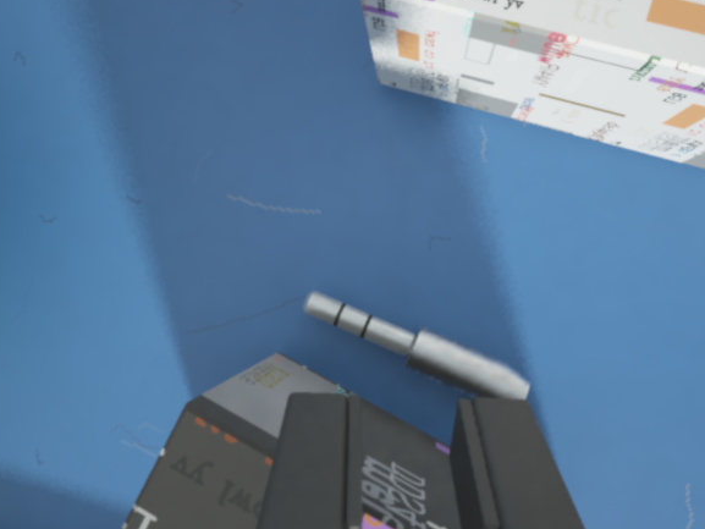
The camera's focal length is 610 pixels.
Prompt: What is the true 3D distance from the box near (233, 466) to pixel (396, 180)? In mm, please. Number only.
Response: 91

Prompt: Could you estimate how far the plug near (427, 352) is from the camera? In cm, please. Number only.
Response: 15.0

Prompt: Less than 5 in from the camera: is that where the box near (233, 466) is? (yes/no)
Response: Yes

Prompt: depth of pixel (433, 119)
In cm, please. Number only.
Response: 16.2

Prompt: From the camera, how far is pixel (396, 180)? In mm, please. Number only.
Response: 163

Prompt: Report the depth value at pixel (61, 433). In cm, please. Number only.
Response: 17.2

